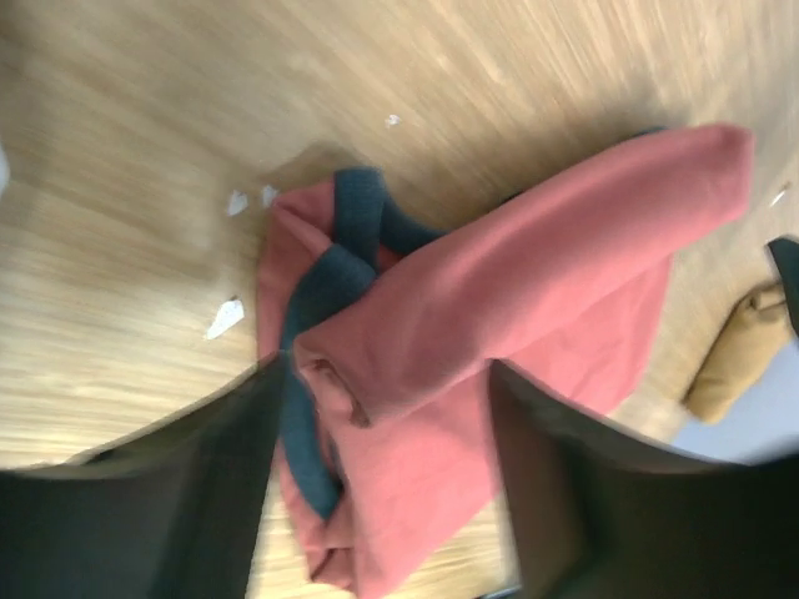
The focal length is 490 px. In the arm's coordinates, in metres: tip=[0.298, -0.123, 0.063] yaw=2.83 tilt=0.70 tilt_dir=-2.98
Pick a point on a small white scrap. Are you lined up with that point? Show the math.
Small white scrap: pixel (231, 311)
Where the gripper would land if lowered straight down: (389, 362)
Gap right in the image ≈ -0.029 m
Gap up in the image ≈ 0.001 m
Image right, in the arm's axes = (cos(yaw), sin(yaw)) = (cos(2.83), sin(2.83)) = (-0.952, 0.307)
Image up, in the arm's axes = (-sin(yaw), cos(yaw)) = (-0.307, -0.952)
Move = gap right × image right + gap up × image up = -0.029 × (-0.952, 0.307) + 0.001 × (-0.307, -0.952) = (0.027, -0.010) m
Target = tip + move = (0.298, -0.123) + (0.027, -0.010) = (0.325, -0.133) m
Distance to move = √(0.027² + (-0.010)²) = 0.029 m
Lined up (within 0.02 m)? 0.029 ≥ 0.02, so no
